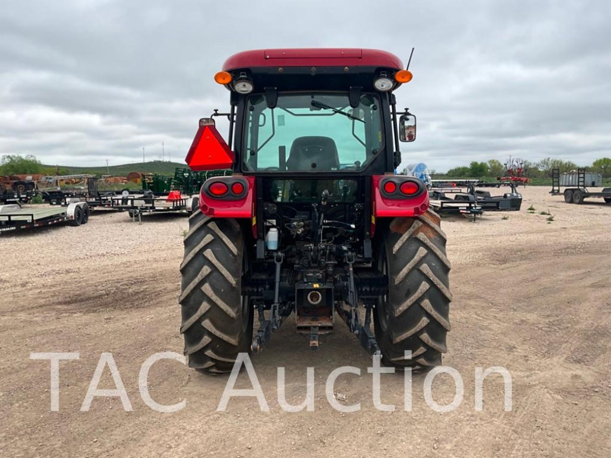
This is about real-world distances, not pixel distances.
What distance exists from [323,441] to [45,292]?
5691 millimetres

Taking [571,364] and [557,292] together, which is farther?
[557,292]

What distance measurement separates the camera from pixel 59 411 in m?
3.20

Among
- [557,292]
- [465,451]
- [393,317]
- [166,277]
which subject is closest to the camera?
[465,451]

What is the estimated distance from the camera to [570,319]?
5.29 meters

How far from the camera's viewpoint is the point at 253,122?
418 centimetres

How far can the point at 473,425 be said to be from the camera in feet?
9.80

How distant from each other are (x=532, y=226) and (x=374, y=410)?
541 inches

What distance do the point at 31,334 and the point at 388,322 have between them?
3.90 m

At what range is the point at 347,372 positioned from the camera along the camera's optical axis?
3.81 meters

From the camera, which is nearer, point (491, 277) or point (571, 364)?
point (571, 364)

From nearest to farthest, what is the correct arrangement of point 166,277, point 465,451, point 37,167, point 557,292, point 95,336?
point 465,451
point 95,336
point 557,292
point 166,277
point 37,167

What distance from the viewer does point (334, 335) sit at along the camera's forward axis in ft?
15.5

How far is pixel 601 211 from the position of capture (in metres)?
19.9

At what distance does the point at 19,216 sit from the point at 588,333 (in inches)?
585

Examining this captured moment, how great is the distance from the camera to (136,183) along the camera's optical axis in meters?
43.0

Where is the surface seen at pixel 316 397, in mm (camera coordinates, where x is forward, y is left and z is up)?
(3379, -86, -1282)

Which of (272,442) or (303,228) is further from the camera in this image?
(303,228)

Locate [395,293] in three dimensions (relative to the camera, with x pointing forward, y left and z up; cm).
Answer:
(356, -72, -52)

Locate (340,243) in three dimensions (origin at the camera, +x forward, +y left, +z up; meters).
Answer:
(4.40, -0.35, -0.14)

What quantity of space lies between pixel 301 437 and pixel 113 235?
11920 mm

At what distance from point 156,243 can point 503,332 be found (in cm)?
922

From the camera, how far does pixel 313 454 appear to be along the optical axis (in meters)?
2.69
